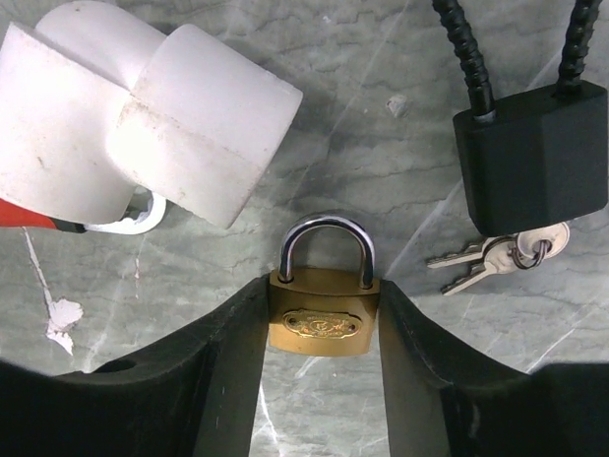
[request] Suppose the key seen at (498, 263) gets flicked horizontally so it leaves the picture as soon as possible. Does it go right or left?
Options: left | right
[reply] right
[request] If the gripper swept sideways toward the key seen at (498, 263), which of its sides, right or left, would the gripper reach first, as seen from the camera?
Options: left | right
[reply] left
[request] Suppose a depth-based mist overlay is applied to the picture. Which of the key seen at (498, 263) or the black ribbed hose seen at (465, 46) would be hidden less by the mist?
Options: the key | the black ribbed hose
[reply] the black ribbed hose
